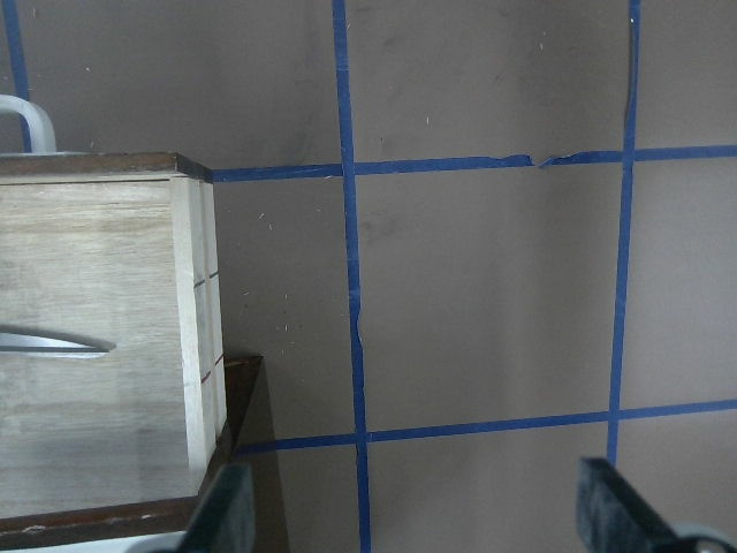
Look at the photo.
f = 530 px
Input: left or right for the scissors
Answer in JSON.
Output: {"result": "left"}
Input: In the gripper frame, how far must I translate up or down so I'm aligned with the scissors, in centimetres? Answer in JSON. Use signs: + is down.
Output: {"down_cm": -0.3}
